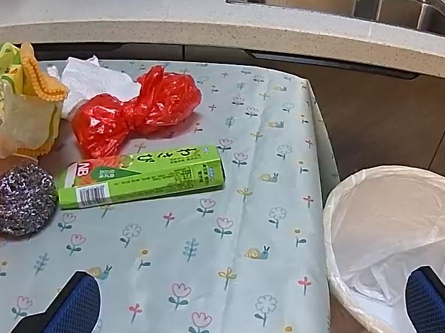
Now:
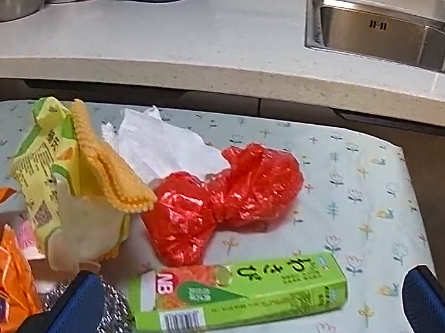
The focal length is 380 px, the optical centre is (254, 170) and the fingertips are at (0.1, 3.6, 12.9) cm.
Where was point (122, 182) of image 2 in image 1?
[47, 80]
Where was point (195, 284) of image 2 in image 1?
[105, 167]
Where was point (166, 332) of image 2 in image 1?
[81, 204]
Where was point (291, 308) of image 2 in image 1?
[175, 183]
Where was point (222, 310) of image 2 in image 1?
[121, 184]
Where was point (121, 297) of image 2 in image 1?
[48, 177]
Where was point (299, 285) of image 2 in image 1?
[182, 164]
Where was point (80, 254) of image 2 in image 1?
[16, 137]
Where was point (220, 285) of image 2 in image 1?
[122, 166]
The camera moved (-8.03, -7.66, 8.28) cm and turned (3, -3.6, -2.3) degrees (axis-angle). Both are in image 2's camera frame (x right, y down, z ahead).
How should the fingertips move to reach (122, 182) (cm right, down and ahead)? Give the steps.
Same point in image 1: (47, 80)
Lens distortion: too large to triangulate
Depth ≈ 22.1 cm
Right of the camera ≈ -8.0 cm
Down from the camera ≈ 0.7 cm
Offset = (right, down, depth) - fingertips = (-8.0, 0.7, 22.1) - (0.1, 3.6, 12.9) = (-8.1, -2.9, 9.2) cm
Would the fingertips close on that exact spot? no
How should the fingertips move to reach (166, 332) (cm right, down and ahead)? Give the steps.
Same point in image 1: (81, 204)
Lens distortion: too large to triangulate
Depth ≈ 26.1 cm
Right of the camera ≈ -6.7 cm
Down from the camera ≈ 12.2 cm
Offset = (right, down, depth) - fingertips = (-6.7, 12.2, 26.1) - (0.1, 3.6, 12.9) = (-6.8, 8.6, 13.2) cm
Would the fingertips close on that exact spot? no
